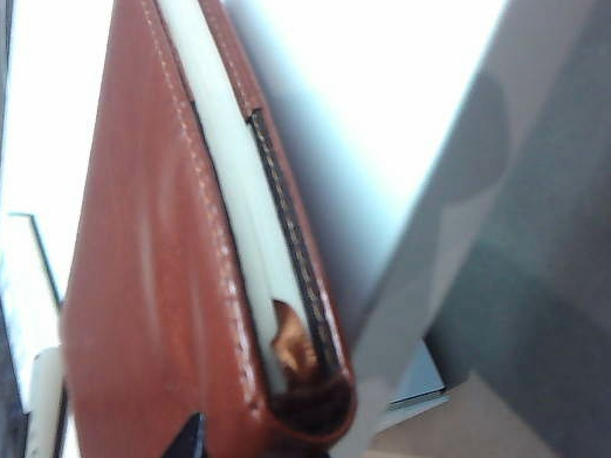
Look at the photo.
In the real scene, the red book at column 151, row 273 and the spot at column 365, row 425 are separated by 2.7 inches, point to point.
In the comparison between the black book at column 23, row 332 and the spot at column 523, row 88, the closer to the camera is the spot at column 523, row 88.
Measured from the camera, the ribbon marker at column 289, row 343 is 3.2 inches away.
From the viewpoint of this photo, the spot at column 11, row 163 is 21.7 inches away.
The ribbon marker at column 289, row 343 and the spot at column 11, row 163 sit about 22.3 inches from each other.
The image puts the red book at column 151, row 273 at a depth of 4.9 inches.
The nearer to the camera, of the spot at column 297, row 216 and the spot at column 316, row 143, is the spot at column 297, row 216.
